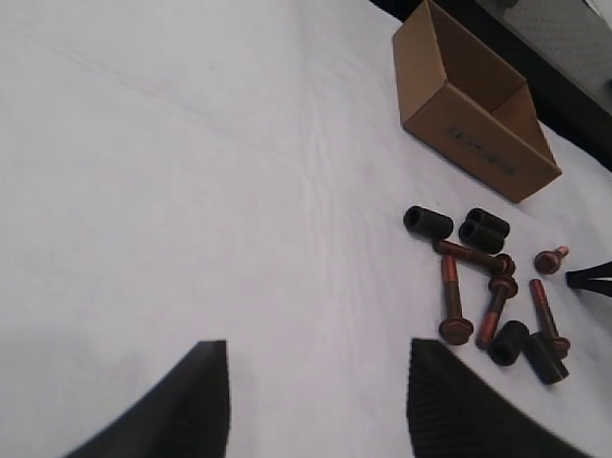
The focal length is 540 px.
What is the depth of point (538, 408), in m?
0.355
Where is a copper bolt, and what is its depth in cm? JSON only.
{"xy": [499, 265], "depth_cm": 40.2}
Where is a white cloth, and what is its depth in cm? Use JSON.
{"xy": [195, 170], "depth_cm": 28.2}
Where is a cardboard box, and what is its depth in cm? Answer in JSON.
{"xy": [465, 102], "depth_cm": 43.0}
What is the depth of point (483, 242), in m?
0.410
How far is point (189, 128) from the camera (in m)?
0.297
